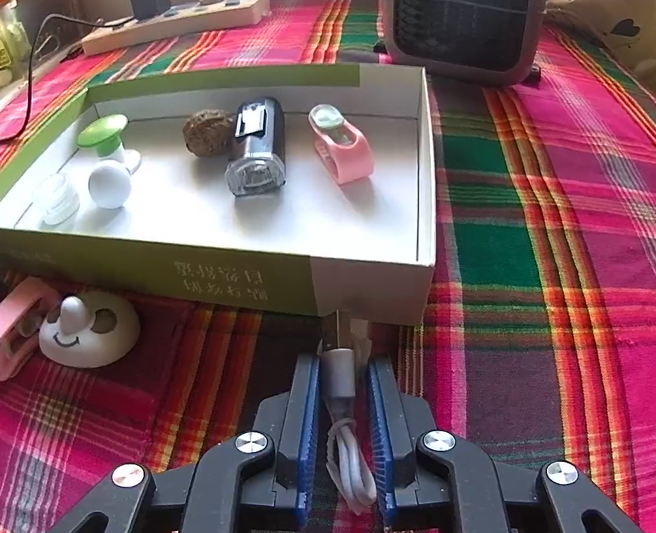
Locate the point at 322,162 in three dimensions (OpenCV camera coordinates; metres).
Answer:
(-0.003, -0.054, 0.206)

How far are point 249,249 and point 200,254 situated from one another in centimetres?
1.9

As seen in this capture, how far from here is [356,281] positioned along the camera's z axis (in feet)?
0.41

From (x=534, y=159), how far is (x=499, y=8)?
10.9 cm

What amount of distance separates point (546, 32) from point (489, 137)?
0.32 meters

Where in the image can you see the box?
[427,191]

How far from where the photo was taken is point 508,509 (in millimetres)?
61

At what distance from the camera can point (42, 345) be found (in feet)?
0.41

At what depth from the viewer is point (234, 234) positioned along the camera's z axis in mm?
178

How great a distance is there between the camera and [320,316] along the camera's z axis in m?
0.15

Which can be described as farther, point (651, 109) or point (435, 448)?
point (651, 109)

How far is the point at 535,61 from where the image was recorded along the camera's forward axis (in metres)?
0.31

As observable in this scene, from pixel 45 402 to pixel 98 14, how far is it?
0.69m

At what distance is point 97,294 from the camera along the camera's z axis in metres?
0.14

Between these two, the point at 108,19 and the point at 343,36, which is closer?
the point at 343,36

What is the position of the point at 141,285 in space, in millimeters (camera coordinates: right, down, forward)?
(-76, 8, 151)

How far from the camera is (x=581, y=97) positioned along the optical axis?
264mm

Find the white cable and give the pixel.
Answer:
(342, 413)

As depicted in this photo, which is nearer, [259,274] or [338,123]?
[259,274]
